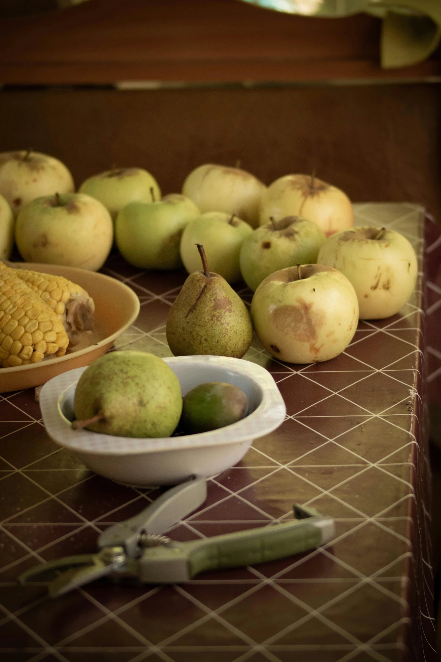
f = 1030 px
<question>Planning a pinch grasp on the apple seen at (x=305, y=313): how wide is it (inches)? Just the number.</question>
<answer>3.1</answer>
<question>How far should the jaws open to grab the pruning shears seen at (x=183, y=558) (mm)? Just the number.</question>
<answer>54</answer>
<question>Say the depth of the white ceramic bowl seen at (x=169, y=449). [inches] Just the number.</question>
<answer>24.4</answer>
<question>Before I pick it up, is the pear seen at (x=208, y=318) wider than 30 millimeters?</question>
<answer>Yes.</answer>
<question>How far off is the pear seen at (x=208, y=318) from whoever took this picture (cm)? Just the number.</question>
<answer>79.8</answer>
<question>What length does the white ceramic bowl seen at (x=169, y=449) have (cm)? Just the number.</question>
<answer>14.4</answer>
